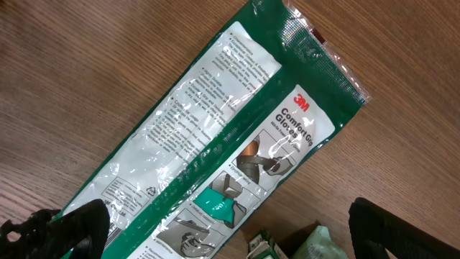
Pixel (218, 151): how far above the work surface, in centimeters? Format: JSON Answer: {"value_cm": 1.9}
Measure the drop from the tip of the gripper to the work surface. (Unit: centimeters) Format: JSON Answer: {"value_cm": 11.9}
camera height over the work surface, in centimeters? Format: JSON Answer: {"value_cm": 20.4}
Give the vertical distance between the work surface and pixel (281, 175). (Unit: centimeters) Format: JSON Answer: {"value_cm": 1.5}
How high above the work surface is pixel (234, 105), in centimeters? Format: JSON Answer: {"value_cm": 1.7}
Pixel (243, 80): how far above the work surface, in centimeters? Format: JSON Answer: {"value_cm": 1.6}
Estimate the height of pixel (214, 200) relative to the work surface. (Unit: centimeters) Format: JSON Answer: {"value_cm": 2.0}
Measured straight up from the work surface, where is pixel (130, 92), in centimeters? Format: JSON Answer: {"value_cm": 0.0}
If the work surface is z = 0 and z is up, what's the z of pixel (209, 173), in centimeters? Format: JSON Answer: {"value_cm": 1.9}
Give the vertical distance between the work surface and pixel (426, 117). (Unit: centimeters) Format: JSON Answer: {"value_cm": 0.0}
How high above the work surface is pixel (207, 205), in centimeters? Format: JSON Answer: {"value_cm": 2.0}
